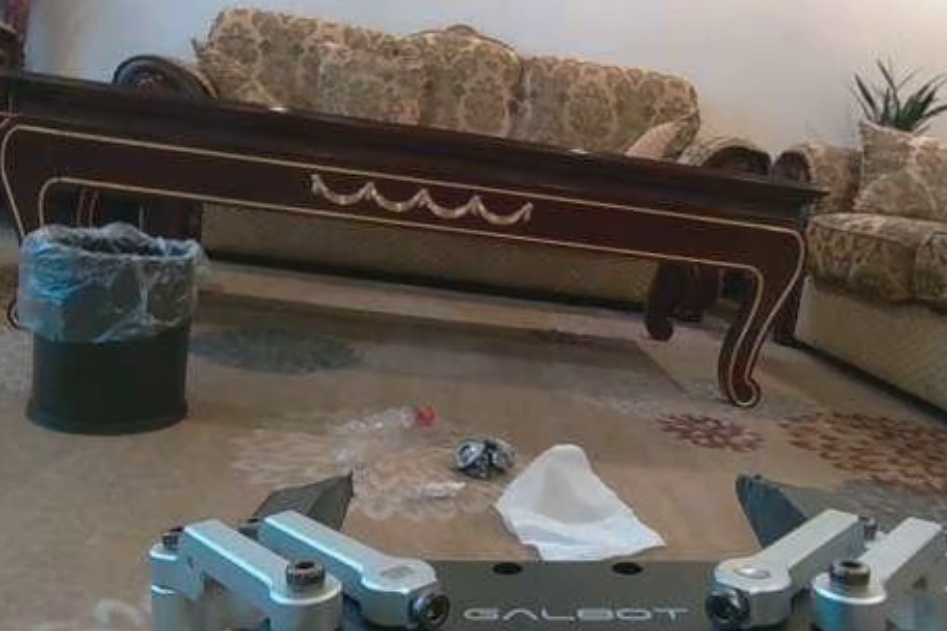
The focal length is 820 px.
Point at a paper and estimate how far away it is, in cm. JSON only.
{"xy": [561, 511], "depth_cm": 107.4}
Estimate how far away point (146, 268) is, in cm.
114.1
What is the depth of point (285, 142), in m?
1.631
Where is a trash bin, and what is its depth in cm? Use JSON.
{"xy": [109, 293], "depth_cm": 112.3}
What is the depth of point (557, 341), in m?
2.256
